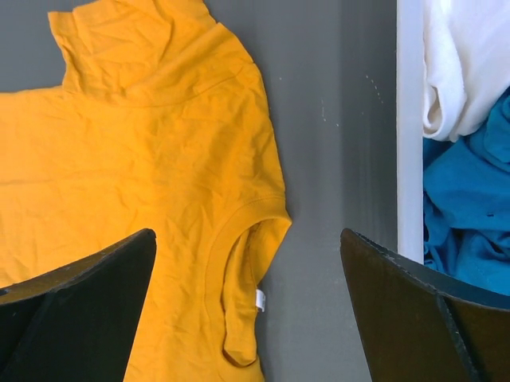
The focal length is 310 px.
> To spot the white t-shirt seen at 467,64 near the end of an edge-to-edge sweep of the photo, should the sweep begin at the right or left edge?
left
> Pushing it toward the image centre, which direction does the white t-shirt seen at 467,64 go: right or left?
left
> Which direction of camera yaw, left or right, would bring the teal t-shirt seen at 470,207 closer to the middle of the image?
right
